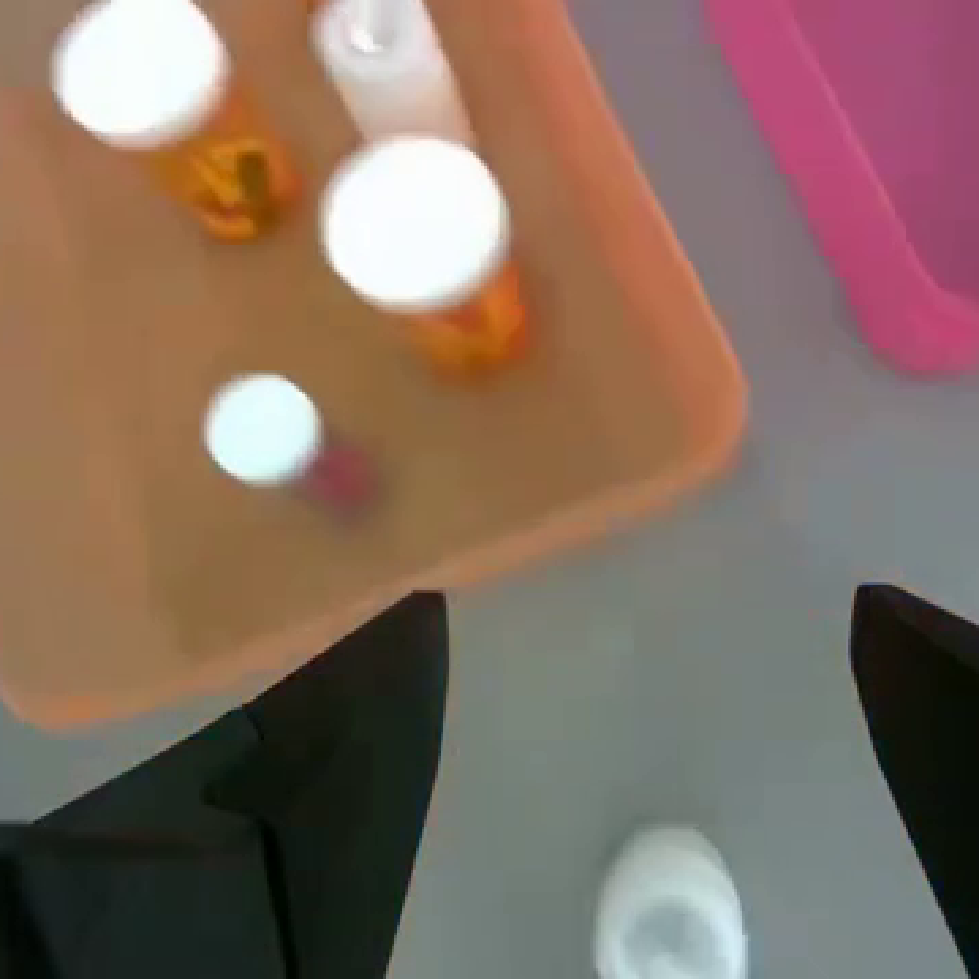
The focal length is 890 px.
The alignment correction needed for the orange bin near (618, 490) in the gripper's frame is 0.1 cm to the left and 4.1 cm down.
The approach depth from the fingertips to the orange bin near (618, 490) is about 15.2 cm.
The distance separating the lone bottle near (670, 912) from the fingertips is 10.6 cm.
